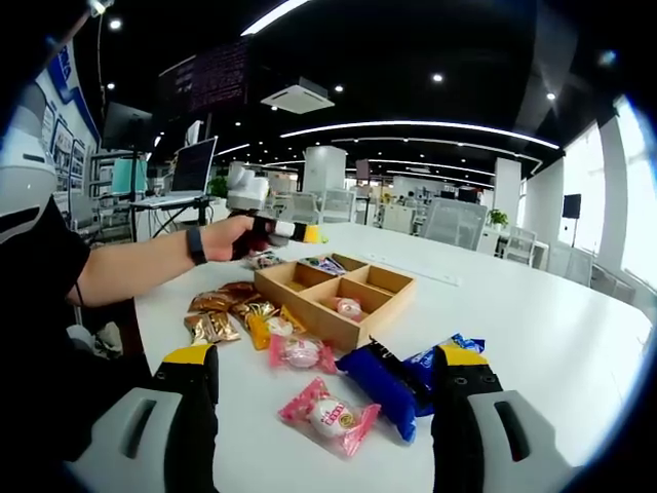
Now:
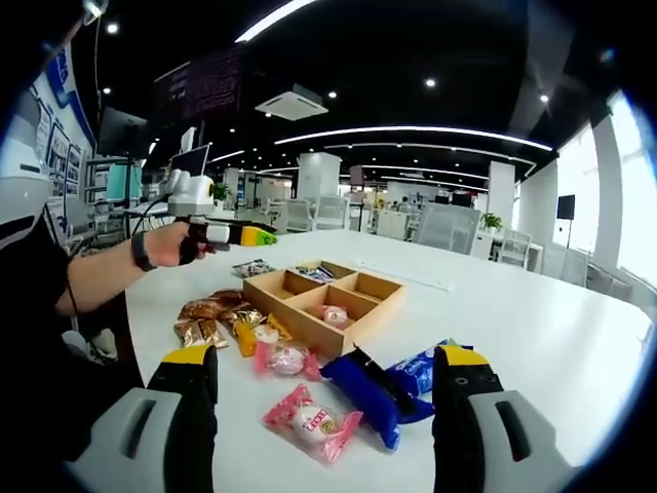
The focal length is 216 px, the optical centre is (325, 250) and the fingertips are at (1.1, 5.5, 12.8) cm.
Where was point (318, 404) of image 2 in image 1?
[335, 397]
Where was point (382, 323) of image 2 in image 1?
[395, 316]
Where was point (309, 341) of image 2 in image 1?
[323, 334]
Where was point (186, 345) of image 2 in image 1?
[196, 339]
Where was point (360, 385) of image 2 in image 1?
[377, 378]
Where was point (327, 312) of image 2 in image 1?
[341, 304]
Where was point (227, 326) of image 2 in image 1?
[239, 318]
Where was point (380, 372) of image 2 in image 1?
[398, 364]
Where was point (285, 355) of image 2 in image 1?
[300, 348]
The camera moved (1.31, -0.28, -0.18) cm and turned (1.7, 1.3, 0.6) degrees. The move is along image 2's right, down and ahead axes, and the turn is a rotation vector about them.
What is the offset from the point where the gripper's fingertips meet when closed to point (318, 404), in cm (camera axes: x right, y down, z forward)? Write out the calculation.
In image 1: (335, 397)
Lens distortion: too large to triangulate
Depth: about 15.4 cm
Right of the camera: about -0.7 cm
Down from the camera: about 13.5 cm
From the fingertips = (right, down, depth) - fingertips = (-0.7, 13.5, 15.4) - (1.1, 5.5, 12.8) = (-1.8, 8.0, 2.6) cm
Would the fingertips close on that exact spot? no
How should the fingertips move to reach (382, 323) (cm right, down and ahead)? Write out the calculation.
In image 1: (395, 316)
Lens distortion: small
Corrected for the turn = (395, 316) rotated by (-1.7, -1.3, -0.6) degrees = (391, 322)
Shift in x = 391 - 382 = 9 px, too small to triangulate
Depth: about 31.8 cm
Right of the camera: about 8.9 cm
Down from the camera: about 11.4 cm
From the fingertips = (right, down, depth) - fingertips = (8.9, 11.4, 31.8) - (1.1, 5.5, 12.8) = (7.8, 5.9, 19.0) cm
Would the fingertips close on that exact spot? no
